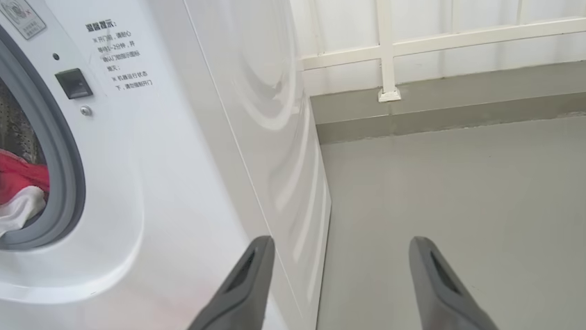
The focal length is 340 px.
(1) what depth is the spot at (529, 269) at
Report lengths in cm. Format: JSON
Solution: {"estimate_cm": 56.6}
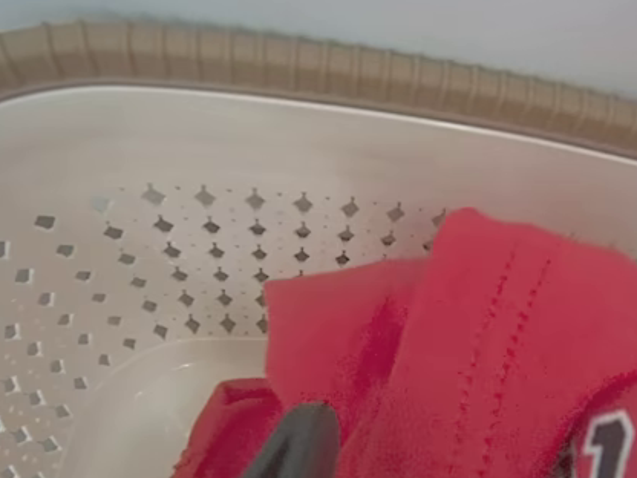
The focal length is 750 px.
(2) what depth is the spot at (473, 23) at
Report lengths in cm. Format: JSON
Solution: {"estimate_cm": 18.9}
